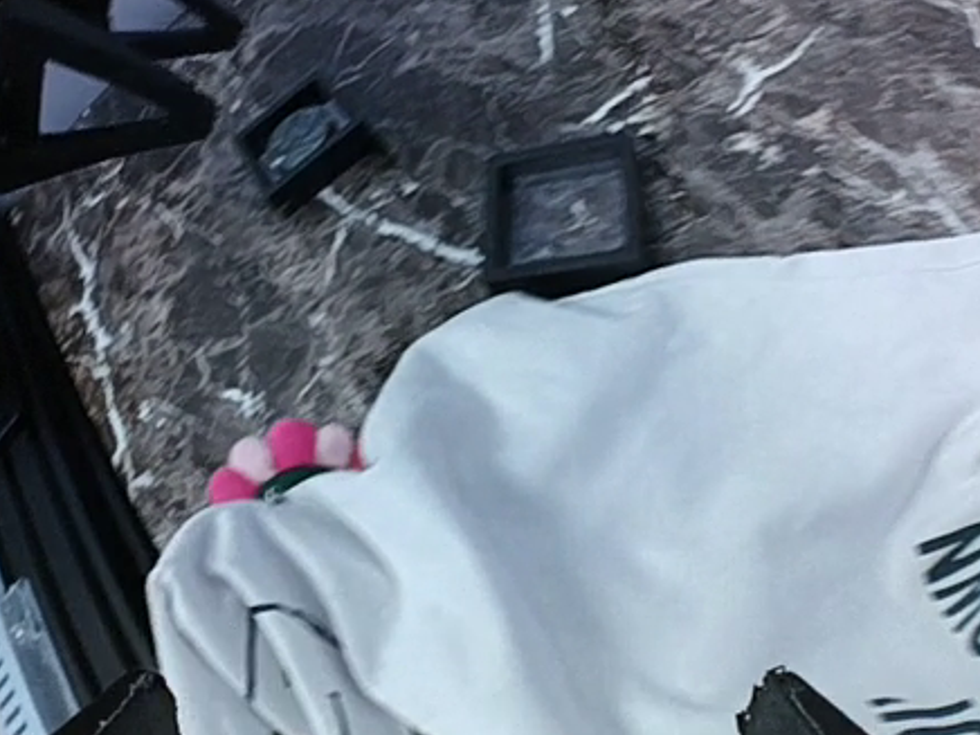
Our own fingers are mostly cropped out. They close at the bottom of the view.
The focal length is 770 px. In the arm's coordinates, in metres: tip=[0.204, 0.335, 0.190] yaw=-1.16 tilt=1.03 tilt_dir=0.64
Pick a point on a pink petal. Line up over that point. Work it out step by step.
Pink petal: at (291, 439)
Spot straight below the gripper: (603, 729)
Gap right in the image ≈ -0.099 m
Gap up in the image ≈ 0.096 m
Image right, in the arm's axes = (cos(yaw), sin(yaw)) = (cos(-1.16), sin(-1.16)) = (0.399, -0.917)
Image up, in the arm's axes = (-sin(yaw), cos(yaw)) = (0.917, 0.399)
Move = gap right × image right + gap up × image up = -0.099 × (0.399, -0.917) + 0.096 × (0.917, 0.399) = (0.049, 0.129) m
Target = tip + move = (0.204, 0.335) + (0.049, 0.129) = (0.253, 0.464) m
Distance to move = √(0.049² + 0.129²) = 0.138 m
Already lined up (within 0.02 m)? 0.138 ≥ 0.02, so no
